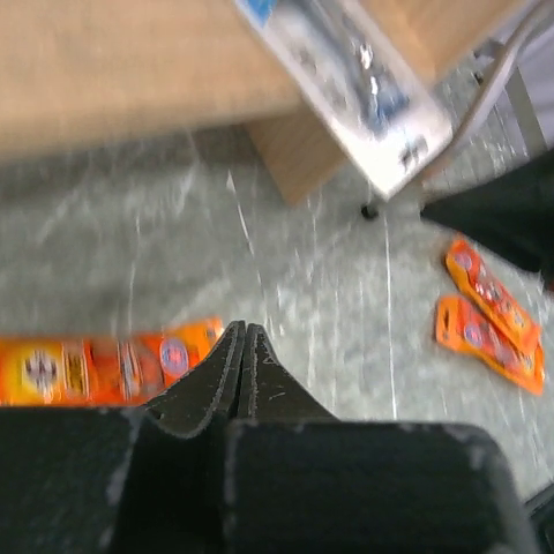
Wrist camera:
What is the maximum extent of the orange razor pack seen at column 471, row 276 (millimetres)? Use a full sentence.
At its longest, the orange razor pack seen at column 471, row 276 measures roughly 171 millimeters.
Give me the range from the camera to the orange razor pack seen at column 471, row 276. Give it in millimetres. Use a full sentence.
The orange razor pack seen at column 471, row 276 appears at a camera distance of 587 millimeters.
